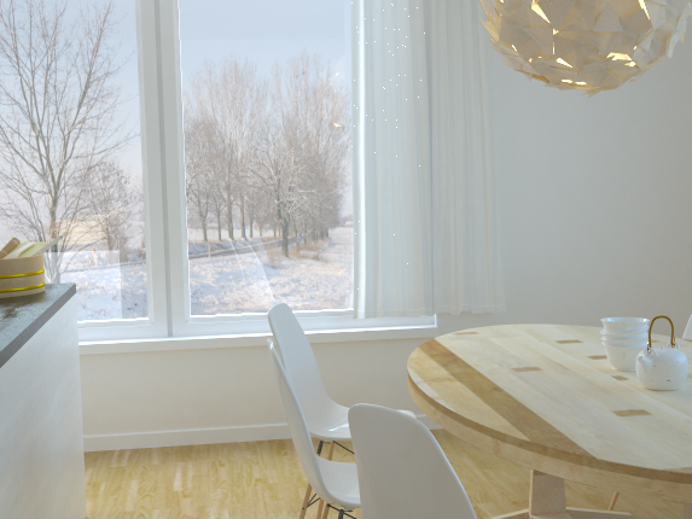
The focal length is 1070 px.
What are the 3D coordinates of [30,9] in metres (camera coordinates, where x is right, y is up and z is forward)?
(-1.53, 1.22, 5.24)

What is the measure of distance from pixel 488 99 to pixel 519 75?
239 millimetres

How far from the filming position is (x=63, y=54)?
5.28 metres

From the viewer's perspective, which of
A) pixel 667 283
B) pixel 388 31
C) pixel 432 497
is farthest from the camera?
pixel 667 283

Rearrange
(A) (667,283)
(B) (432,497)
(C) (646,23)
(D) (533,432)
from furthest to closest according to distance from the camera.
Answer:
(A) (667,283) > (C) (646,23) > (D) (533,432) > (B) (432,497)

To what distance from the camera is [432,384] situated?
322cm

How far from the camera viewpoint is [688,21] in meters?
5.60

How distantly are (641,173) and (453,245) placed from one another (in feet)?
3.64

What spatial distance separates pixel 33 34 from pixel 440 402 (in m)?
3.26

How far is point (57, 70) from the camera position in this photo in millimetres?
5283

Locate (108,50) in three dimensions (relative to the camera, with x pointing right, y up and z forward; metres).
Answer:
(-1.17, 1.04, 5.31)

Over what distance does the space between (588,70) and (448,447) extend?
8.70 feet

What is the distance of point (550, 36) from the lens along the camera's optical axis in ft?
9.73

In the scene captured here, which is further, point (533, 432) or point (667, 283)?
point (667, 283)

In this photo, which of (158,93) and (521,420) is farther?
(158,93)

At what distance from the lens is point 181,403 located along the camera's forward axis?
5.41m

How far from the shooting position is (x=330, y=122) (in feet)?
18.0

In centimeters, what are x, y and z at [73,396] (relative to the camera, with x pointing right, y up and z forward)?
(-103, -52, 407)

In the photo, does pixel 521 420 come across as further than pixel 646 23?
No

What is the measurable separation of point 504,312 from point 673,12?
2.80m

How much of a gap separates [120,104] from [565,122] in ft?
7.48

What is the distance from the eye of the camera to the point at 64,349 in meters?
3.88

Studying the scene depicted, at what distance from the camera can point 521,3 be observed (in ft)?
9.77
